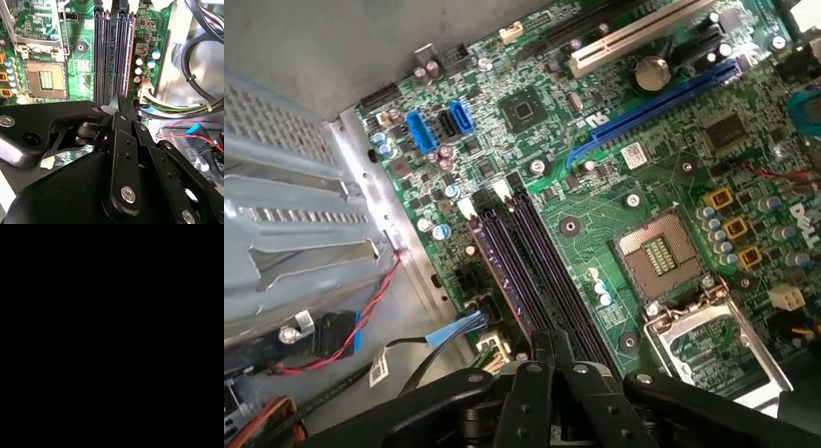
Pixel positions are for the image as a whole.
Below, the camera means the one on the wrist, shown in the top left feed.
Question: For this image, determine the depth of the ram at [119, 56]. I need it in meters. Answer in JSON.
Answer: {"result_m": 0.178}

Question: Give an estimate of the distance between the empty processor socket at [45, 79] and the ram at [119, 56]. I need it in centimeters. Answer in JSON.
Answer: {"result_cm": 8.4}

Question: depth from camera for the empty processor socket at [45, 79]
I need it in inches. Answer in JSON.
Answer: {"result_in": 7.7}

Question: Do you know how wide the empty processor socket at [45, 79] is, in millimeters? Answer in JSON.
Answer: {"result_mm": 41}

